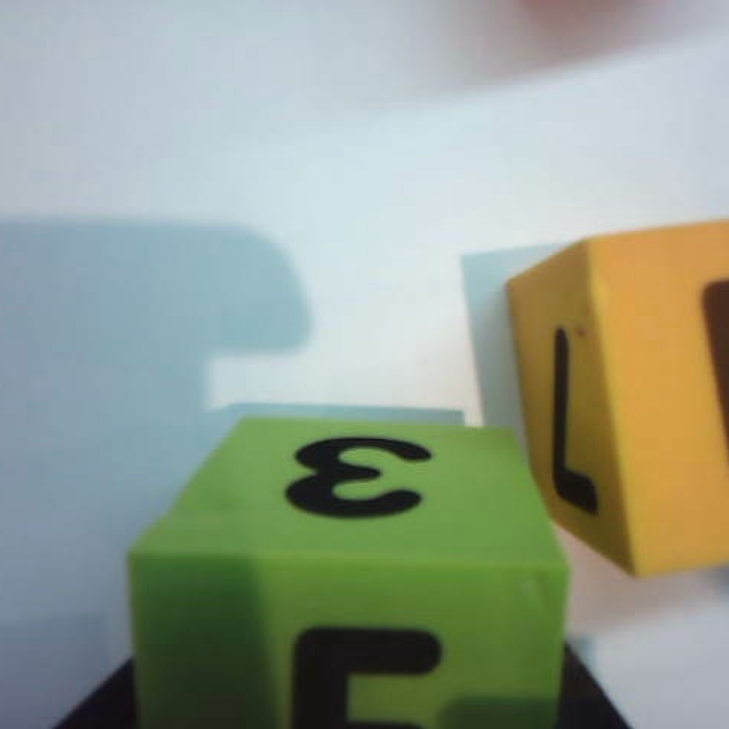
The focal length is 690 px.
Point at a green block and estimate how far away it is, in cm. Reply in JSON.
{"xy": [340, 576], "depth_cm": 7.7}
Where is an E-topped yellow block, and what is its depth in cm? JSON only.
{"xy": [711, 365], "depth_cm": 10.4}
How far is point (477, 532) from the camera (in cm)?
8.5
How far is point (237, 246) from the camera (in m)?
0.145
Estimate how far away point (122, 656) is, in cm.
13.9
